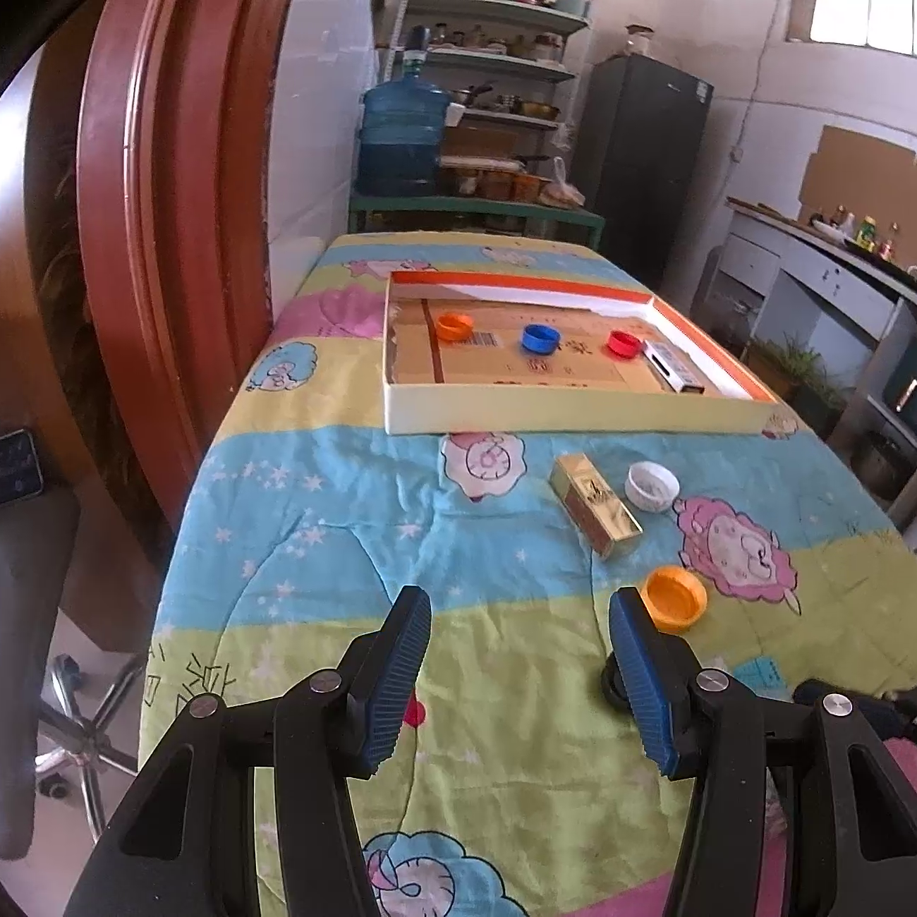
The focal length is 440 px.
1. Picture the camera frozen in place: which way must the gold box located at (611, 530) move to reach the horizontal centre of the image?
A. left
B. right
A
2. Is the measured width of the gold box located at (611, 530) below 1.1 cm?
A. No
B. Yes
A
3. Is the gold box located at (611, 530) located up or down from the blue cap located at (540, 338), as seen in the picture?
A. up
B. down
B
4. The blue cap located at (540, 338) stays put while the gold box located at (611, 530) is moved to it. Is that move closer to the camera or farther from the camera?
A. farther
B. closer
A
